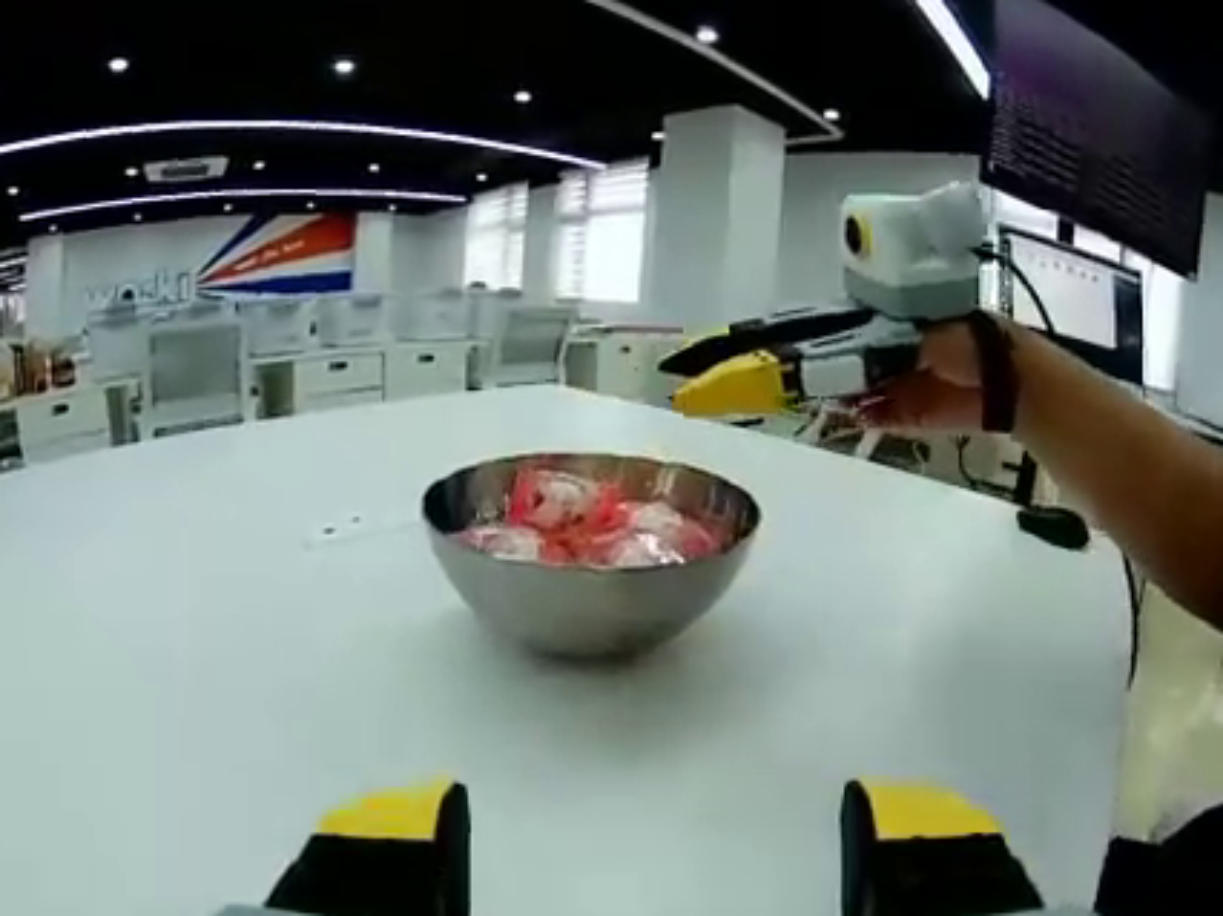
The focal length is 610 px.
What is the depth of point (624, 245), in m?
5.48
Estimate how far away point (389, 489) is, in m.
0.62
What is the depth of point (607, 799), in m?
0.25
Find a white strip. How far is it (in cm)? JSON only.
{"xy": [245, 193], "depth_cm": 501.1}
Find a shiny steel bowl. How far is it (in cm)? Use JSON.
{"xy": [564, 610], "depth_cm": 28.2}
